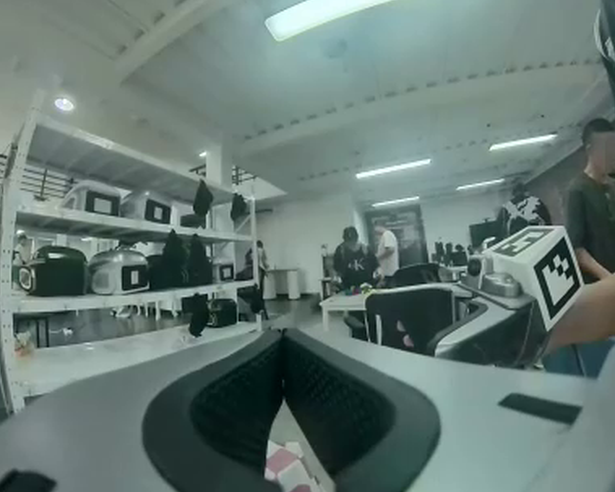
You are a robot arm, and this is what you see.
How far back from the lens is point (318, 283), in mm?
It's 5775 mm away.

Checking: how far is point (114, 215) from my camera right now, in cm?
The camera is 119.7 cm from point (114, 215).

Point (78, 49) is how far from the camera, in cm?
That's 102.0 cm.

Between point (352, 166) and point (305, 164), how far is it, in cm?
Roughly 95.4 cm in a straight line.

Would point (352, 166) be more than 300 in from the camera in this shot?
Nope.

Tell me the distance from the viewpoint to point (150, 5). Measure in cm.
Maybe 96.5 cm.

